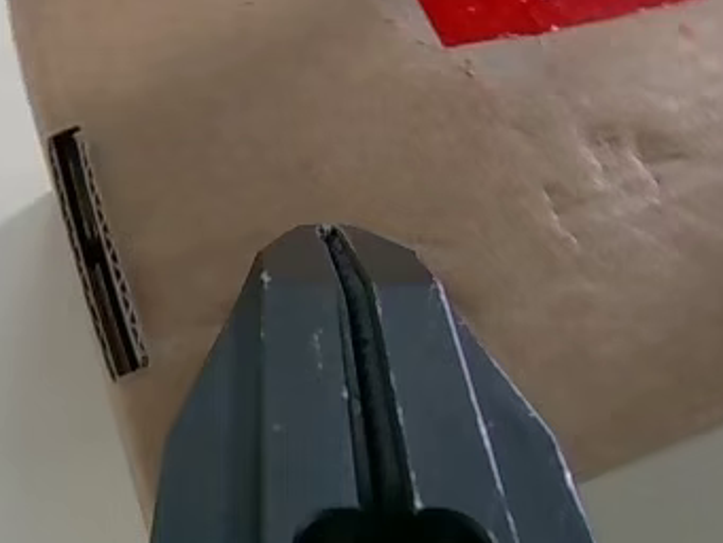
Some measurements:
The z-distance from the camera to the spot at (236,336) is 74 mm.
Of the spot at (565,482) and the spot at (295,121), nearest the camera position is the spot at (565,482).
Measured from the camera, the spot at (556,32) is 127 mm away.
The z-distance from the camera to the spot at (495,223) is 112 mm.
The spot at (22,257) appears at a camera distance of 147 mm.
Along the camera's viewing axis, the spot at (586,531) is 62 mm out.
